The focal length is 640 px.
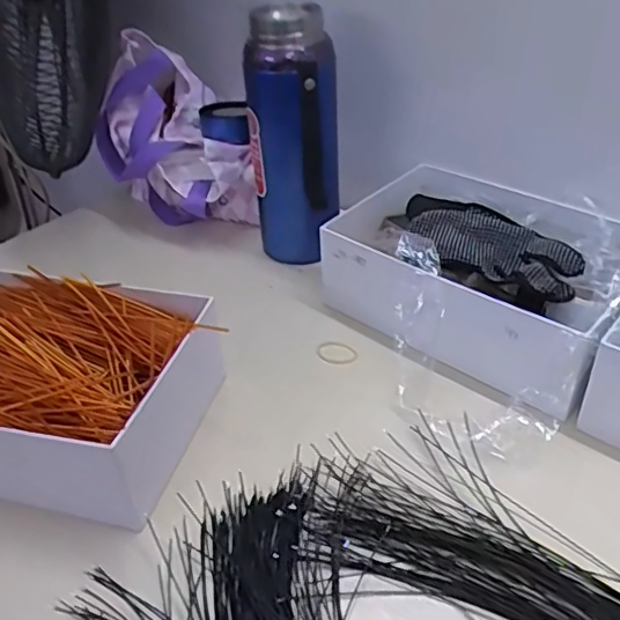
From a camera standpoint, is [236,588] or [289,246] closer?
[236,588]

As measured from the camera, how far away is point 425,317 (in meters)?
0.46

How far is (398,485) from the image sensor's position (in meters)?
0.42

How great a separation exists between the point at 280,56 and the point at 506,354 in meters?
0.30

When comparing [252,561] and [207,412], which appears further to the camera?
[207,412]

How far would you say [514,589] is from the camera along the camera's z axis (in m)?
0.36

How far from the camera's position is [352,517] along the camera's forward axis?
389mm

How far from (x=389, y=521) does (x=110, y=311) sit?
0.23 metres

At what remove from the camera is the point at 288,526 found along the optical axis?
387 mm

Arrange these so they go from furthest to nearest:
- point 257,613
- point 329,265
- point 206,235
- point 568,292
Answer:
point 206,235 → point 329,265 → point 568,292 → point 257,613

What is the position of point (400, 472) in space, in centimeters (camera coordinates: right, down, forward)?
(6.0, 10.7, 42.4)

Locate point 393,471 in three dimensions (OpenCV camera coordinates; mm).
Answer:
(55, 106, 423)

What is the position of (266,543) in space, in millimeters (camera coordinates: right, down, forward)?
(-26, 139, 382)

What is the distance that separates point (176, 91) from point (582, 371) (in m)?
0.48

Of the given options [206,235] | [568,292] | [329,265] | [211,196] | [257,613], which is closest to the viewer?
[257,613]

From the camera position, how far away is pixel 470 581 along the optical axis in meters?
0.36

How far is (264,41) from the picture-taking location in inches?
20.48

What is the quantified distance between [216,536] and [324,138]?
33.3 cm

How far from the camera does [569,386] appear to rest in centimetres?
42.6

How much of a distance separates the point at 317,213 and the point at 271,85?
0.12 m

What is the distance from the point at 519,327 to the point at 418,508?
14.0 centimetres

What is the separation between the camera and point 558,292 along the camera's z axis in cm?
44.6

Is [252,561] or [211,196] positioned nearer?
[252,561]
